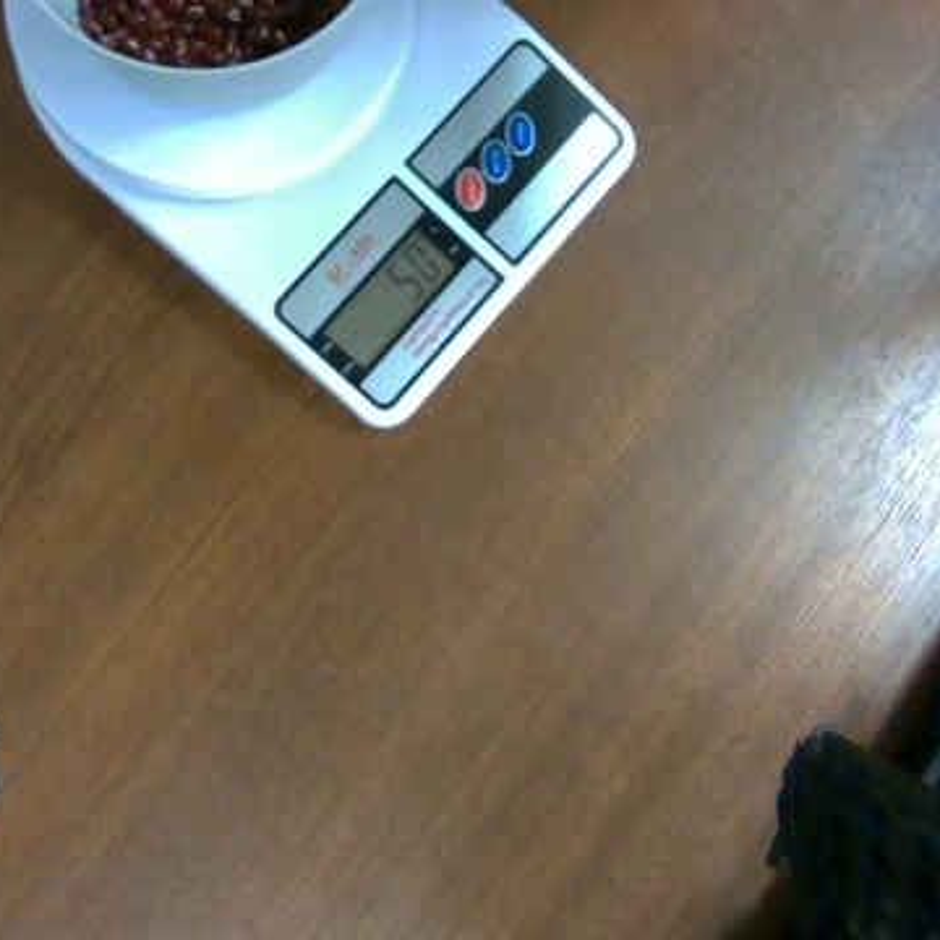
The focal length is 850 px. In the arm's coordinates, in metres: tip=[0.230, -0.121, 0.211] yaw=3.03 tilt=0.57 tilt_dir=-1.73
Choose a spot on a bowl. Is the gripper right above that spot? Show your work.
Bowl: pixel (223, 87)
Spot straight below the gripper: (381, 629)
Gap right in the picture: about -0.051 m
Gap up in the picture: about 0.170 m
Picture right, in the arm's axes = (cos(yaw), sin(yaw)) = (cos(3.03), sin(3.03)) = (-0.994, 0.111)
Picture up, in the arm's axes = (-sin(yaw), cos(yaw)) = (-0.111, -0.994)
Move = gap right * picture right + gap up * picture up = -0.051 * (-0.994, 0.111) + 0.170 * (-0.111, -0.994) = (0.032, -0.175) m
Goal = tip + move = (0.230, -0.121) + (0.032, -0.175) = (0.262, -0.296) m
Distance to move = sqrt(0.032^2 + (-0.175)^2) = 0.178 m
Lined up (within 0.02 m)? 0.178 >= 0.02, so no
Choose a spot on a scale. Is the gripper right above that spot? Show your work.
Scale: pixel (366, 204)
Spot straight below the gripper: (381, 629)
Gap right in the picture: about -0.007 m
Gap up in the picture: about 0.153 m
Picture right, in the arm's axes = (cos(yaw), sin(yaw)) = (cos(3.03), sin(3.03)) = (-0.994, 0.111)
Picture up, in the arm's axes = (-sin(yaw), cos(yaw)) = (-0.111, -0.994)
Move = gap right * picture right + gap up * picture up = -0.007 * (-0.994, 0.111) + 0.153 * (-0.111, -0.994) = (-0.010, -0.153) m
Goal = tip + move = (0.230, -0.121) + (-0.010, -0.153) = (0.220, -0.274) m
Distance to move = sqrt((-0.010)^2 + (-0.153)^2) = 0.153 m
Lined up (within 0.02 m)? 0.153 >= 0.02, so no
